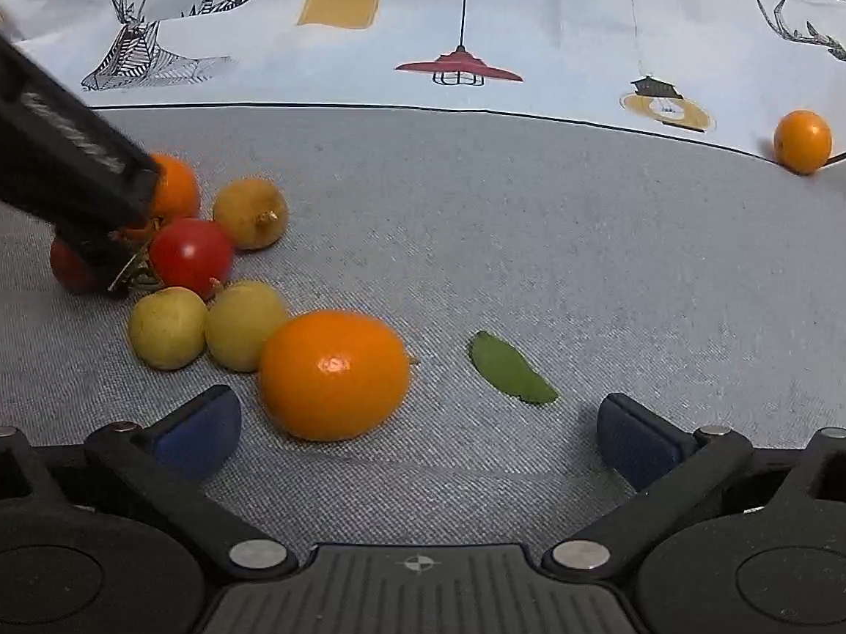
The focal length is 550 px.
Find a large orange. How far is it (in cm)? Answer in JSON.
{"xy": [335, 374], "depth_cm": 13.3}
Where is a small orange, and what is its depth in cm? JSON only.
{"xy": [802, 141], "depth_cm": 26.3}
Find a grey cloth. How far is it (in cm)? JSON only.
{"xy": [573, 253], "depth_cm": 20.7}
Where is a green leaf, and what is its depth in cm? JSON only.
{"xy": [511, 368], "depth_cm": 16.4}
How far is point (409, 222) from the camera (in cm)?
21.9
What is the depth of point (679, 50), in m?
0.371
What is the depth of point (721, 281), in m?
0.196
